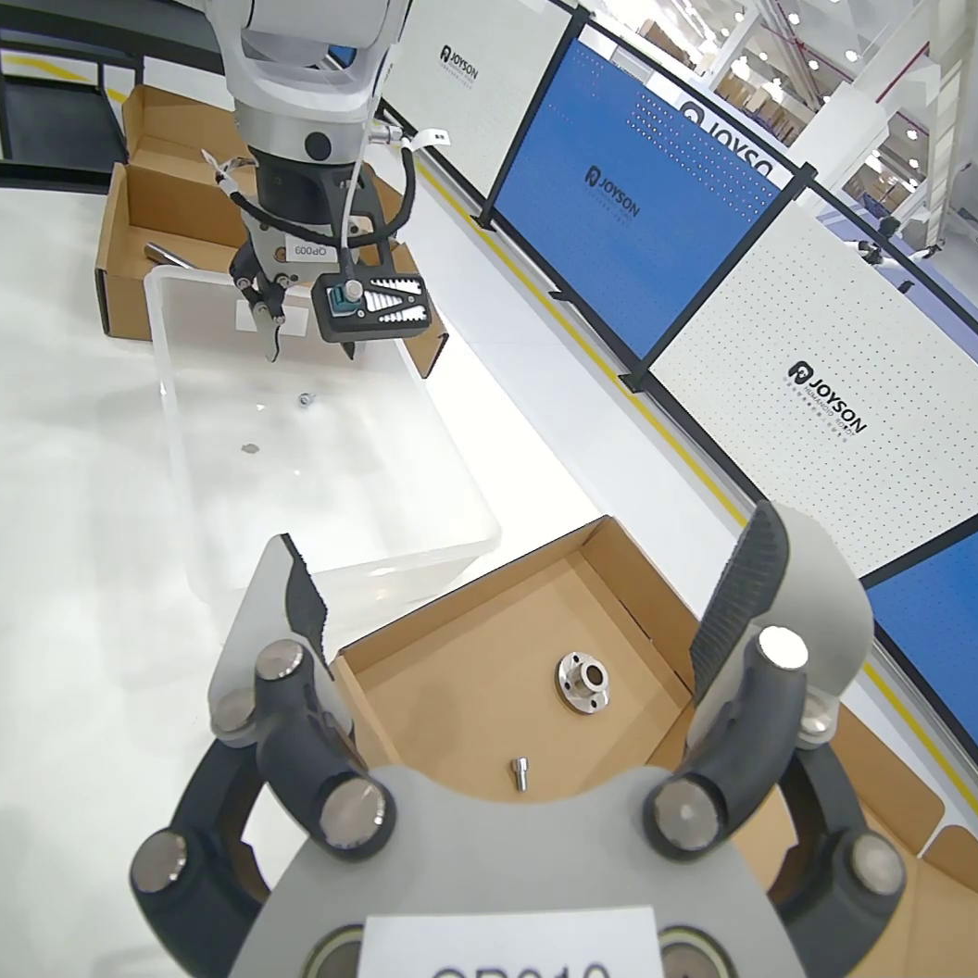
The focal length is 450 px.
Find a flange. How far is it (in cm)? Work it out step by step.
Location: (583, 682)
Edges: (557, 683), (608, 683)
Span in pixels = 608 - 557 = 51 px
Actual span: about 4.5 cm
Depth = focal length * actual span / span in pixels = 450 * 4.5 / 51 = 39.7 cm
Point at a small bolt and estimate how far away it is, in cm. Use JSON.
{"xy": [522, 772], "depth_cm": 31.3}
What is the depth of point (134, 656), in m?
0.25
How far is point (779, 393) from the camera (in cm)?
123.5
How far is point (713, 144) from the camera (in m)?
1.12
